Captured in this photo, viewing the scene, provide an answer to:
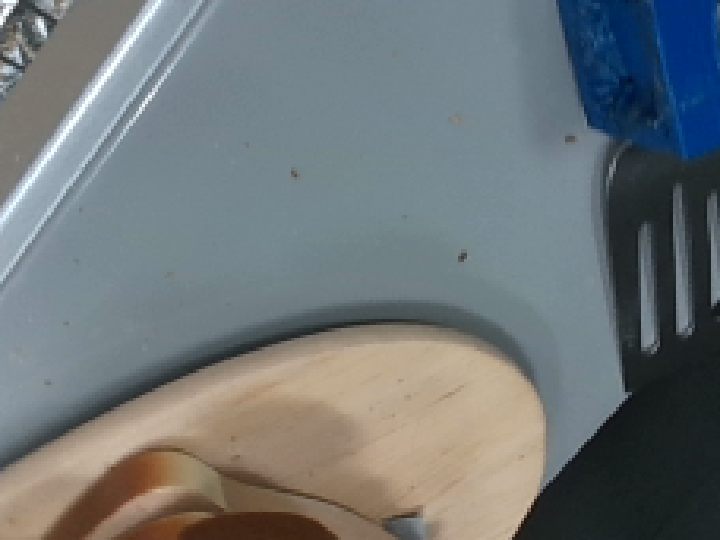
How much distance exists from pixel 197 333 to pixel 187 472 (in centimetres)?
3.2

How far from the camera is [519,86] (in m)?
0.223

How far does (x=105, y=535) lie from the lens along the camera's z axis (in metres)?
0.209

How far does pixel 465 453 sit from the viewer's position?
0.842 feet

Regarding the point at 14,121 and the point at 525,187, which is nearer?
the point at 14,121

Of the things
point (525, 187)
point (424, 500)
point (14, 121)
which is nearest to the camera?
point (14, 121)

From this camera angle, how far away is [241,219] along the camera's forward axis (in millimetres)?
217

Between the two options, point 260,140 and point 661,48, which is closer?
point 661,48

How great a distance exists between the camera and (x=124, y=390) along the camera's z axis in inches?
9.02

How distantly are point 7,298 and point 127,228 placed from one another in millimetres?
30

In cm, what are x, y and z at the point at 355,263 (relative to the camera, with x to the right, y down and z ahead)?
(-0.1, -0.2, 23.3)

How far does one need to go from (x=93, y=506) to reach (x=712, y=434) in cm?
30.3

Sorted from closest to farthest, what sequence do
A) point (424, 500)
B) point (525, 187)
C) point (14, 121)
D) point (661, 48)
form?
point (661, 48) → point (14, 121) → point (525, 187) → point (424, 500)

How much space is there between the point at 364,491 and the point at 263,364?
51 mm

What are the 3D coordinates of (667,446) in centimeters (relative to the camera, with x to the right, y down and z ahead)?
(13.8, 7.9, 44.2)

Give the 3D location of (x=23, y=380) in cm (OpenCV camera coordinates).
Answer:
(-7.6, 2.5, 22.0)

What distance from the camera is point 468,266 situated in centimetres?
24.5

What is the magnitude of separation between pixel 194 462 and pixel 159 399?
1.6 cm

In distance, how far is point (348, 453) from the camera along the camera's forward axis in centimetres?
24.2

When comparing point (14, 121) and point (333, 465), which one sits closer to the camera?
point (14, 121)

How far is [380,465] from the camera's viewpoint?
0.813 feet

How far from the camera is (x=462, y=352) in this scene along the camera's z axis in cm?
23.8

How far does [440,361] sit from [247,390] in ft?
0.159
